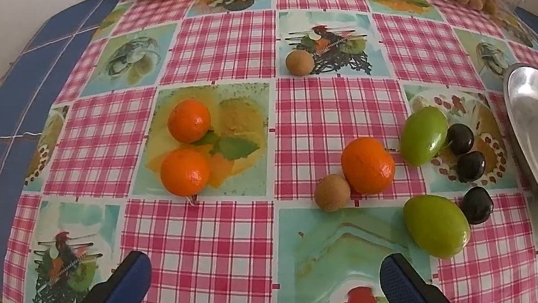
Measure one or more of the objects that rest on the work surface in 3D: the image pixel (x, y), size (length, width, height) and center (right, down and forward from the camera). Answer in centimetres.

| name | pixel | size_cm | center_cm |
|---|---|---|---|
| green mango | [436, 224] | [4.9, 3.7, 3.0] | [11.3, 5.0, 16.3] |
| orange fruit | [366, 165] | [3.6, 3.3, 3.3] | [6.7, 1.4, 18.6] |
| black plum | [470, 166] | [2.6, 2.0, 2.1] | [16.6, 1.1, 18.6] |
| green mango | [423, 134] | [4.9, 3.5, 3.1] | [12.1, -1.1, 19.7] |
| orange fruit | [185, 172] | [3.3, 3.2, 2.9] | [-5.9, 1.8, 19.7] |
| orange fruit | [189, 120] | [3.2, 3.0, 2.8] | [-6.3, -2.2, 22.0] |

